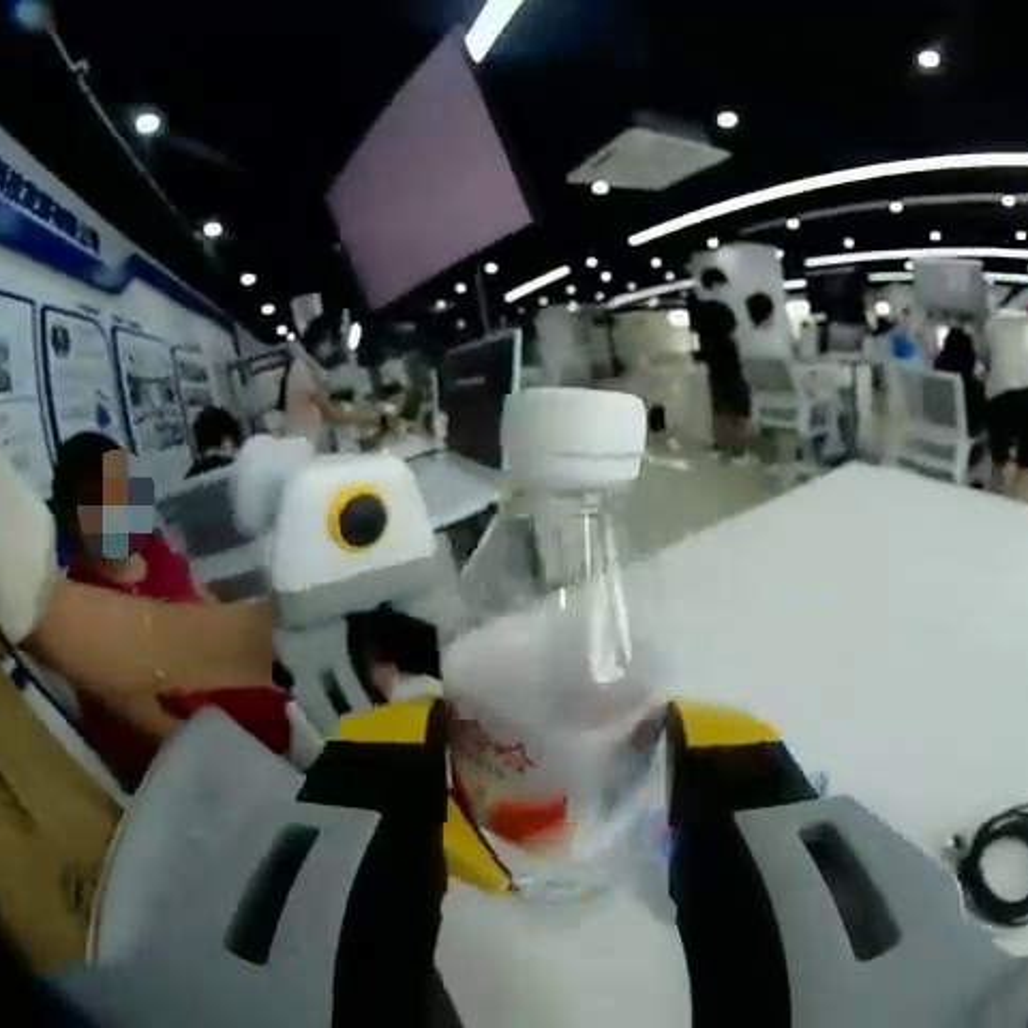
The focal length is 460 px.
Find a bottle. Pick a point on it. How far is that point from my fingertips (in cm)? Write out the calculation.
Where the fingertips would meet: pixel (593, 691), depth ≈ 12.8 cm
Bottle: pixel (549, 652), depth ≈ 8.8 cm
Ahead = object depth - fingertip depth = 8.8 - 12.8 = -4.0 cm
Right of the fingertips ≈ -1.3 cm
Down from the fingertips ≈ -2.6 cm
Straight-line distance = √(ahead² + right² + down²) = √((-4.0)² + (-1.3)² + (-2.6)²) = 4.9 cm
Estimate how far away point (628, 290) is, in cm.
481.1
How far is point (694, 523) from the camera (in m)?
2.755
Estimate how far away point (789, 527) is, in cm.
73.9
